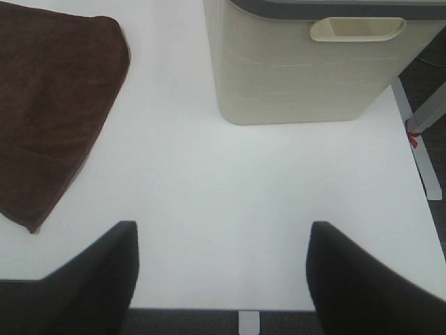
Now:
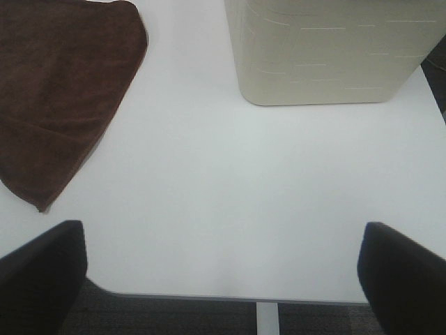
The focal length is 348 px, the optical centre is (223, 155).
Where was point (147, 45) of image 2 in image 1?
[129, 62]
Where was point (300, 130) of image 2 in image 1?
[274, 149]
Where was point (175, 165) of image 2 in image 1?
[157, 185]
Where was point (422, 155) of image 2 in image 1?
[385, 172]
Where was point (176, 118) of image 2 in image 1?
[158, 138]
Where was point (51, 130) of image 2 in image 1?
[38, 151]
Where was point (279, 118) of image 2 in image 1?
[255, 137]
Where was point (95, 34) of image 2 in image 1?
[78, 51]
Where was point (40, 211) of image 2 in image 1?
[31, 232]
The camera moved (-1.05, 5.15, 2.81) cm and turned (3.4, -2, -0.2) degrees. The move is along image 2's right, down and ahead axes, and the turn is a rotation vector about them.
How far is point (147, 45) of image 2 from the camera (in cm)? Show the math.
Same point in image 1: (129, 62)
Lens distortion: small
Without the rotation = (129, 62) rotated by (-3.4, 2, 0.2) degrees = (143, 84)
Disparity in y = 84 - 45 = 39 px
Pixels from centre = 84 - 155 = -71 px
Depth = (focal length × move down - pixels from centre × move ahead) / disparity = (348 × 5.15 - (-71) × 2.81) / 39 = (1792.2 - (-199.51)) / 39 = 1991.71 / 39 = 51.1 cm
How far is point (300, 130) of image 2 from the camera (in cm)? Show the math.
Same point in image 1: (274, 149)
Lens distortion: small
Without the rotation = (274, 149) rotated by (-3.4, 2, 0.2) degrees = (287, 170)
Disparity in y = 170 - 130 = 40 px
Pixels from centre = 170 - 155 = 15 px
Depth = (focal length × move down - pixels from centre × move ahead) / disparity = (348 × 5.15 - 15 × 2.81) / 40 = (1792.2 - 42.15) / 40 = 1750.05 / 40 = 43.8 cm
